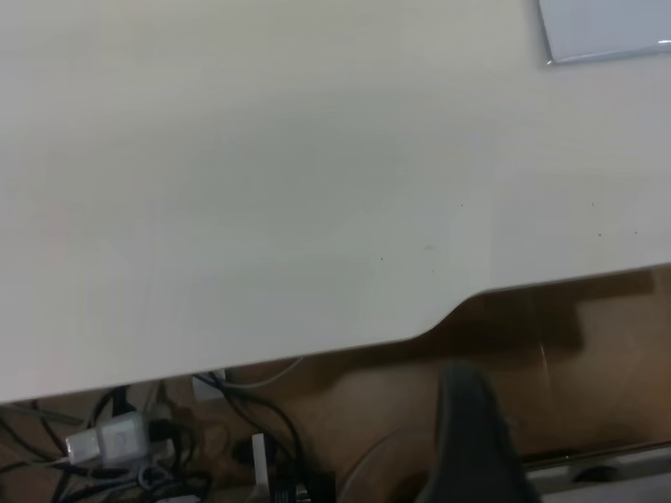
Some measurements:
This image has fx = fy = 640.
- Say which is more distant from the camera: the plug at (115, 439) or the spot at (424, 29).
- the plug at (115, 439)
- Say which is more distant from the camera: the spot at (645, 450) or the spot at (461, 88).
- the spot at (645, 450)
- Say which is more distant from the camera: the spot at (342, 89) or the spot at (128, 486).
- the spot at (128, 486)
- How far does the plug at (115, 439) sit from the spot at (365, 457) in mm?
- 431 mm
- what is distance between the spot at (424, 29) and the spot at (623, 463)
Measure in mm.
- 898 mm
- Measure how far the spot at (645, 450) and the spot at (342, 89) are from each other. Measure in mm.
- 950 mm
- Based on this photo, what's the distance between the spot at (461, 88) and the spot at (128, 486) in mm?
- 968 mm
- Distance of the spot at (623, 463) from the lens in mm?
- 1095 mm
